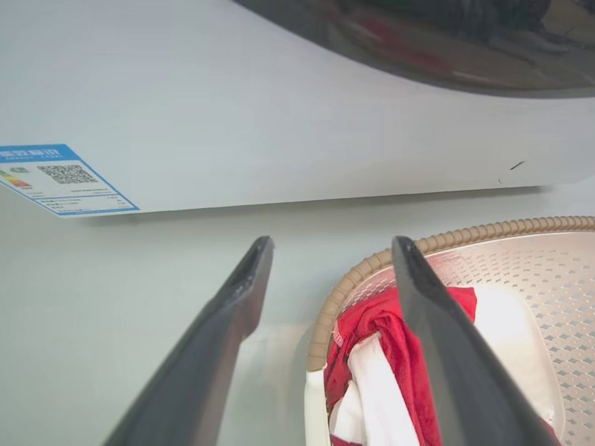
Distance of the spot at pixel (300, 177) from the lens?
0.271m
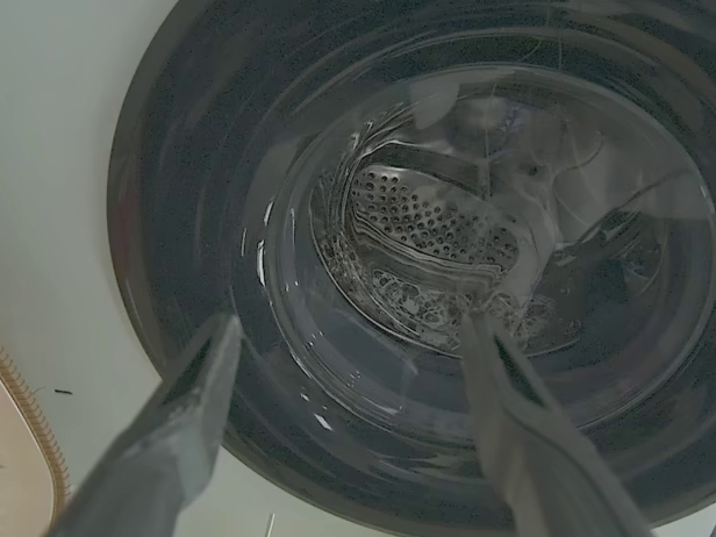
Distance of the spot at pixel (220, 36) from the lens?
0.311m
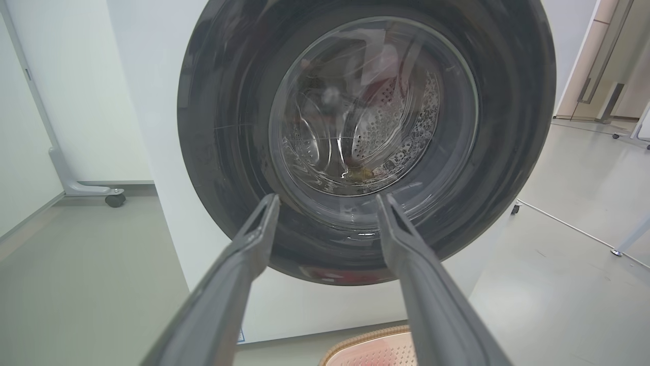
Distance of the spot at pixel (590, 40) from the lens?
0.320m
